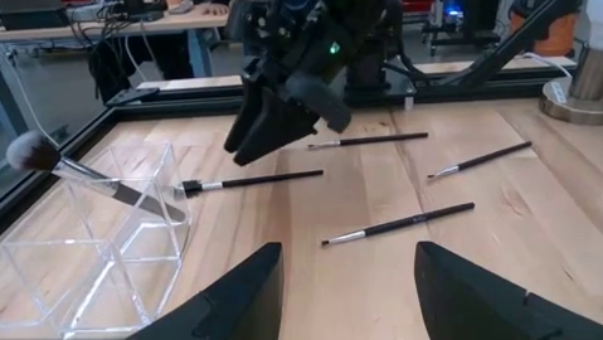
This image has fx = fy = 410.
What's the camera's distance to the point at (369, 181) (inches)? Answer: Seen from the camera, the point at (369, 181) lies at a depth of 16 in.
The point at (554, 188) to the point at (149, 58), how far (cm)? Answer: A straight line from the point at (554, 188) to the point at (149, 58) would be 201 cm long.
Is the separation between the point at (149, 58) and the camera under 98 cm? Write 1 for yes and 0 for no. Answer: 0
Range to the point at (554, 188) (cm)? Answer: Relative to the camera, the point at (554, 188) sits at a depth of 36 cm.
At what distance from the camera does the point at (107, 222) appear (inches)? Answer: From the lens, the point at (107, 222) is about 15 in away.
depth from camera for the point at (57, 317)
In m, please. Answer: From the viewpoint of this photo, the point at (57, 317) is 0.28 m away.
